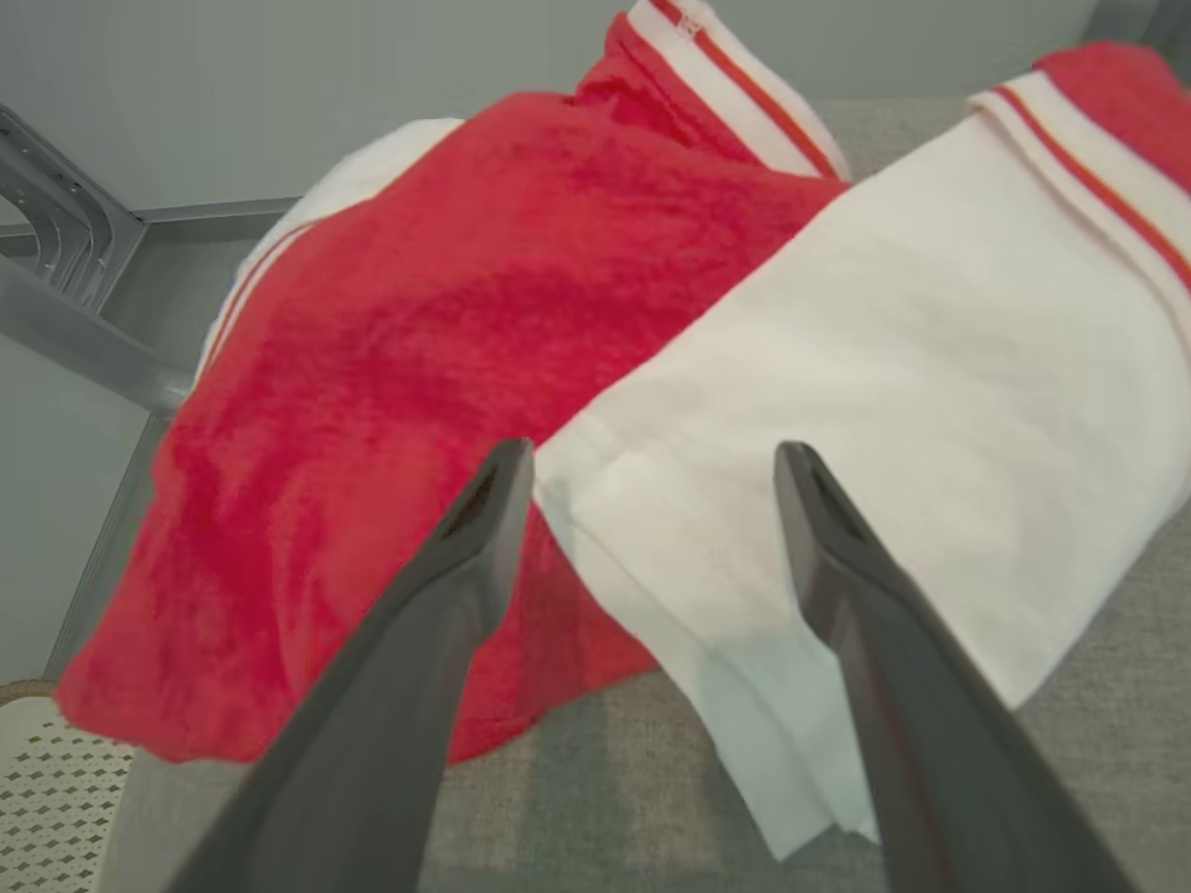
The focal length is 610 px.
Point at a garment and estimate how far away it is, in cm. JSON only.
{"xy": [1024, 330], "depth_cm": 9.9}
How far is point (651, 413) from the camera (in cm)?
11.1
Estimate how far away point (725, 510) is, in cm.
10.6
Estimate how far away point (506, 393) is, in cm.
12.2
